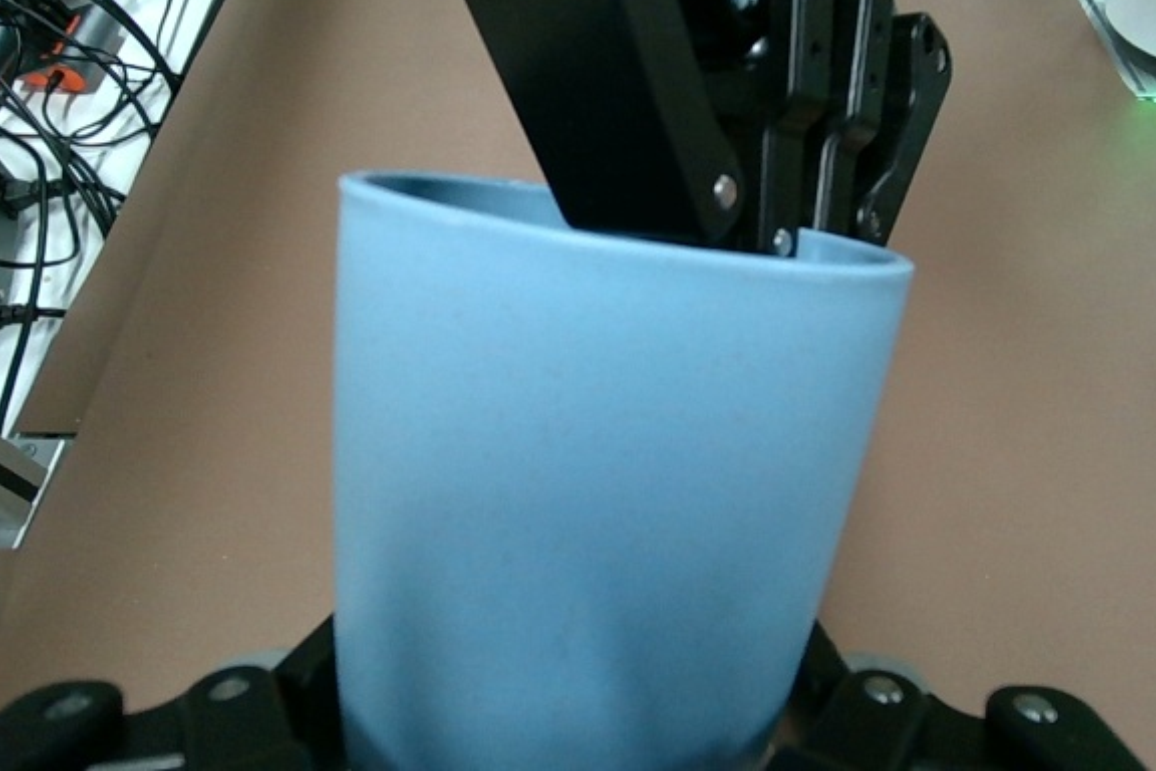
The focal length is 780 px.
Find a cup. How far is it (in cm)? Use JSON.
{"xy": [605, 434], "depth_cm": 8.0}
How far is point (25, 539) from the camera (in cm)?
47.3
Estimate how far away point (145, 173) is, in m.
0.650
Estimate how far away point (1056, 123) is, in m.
0.731
